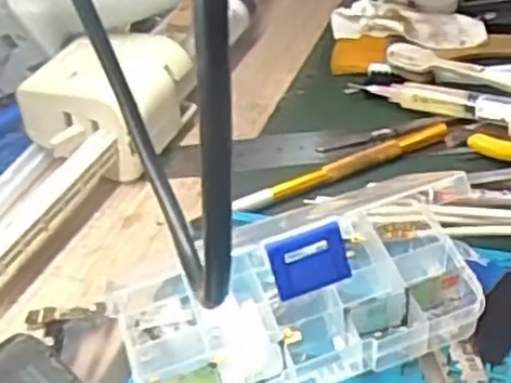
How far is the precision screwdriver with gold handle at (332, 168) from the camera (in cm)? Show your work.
Edges: (233, 210), (449, 127)
Actual size ≈ 11.3 cm
Size in pixels = √((449 - 233)² + (210 - 127)²) = 231 px
Focal length ≈ 760 px
Distance from the camera = focal length · actual size / size in pixels = 760 · 11.3 / 231 = 37.2 cm
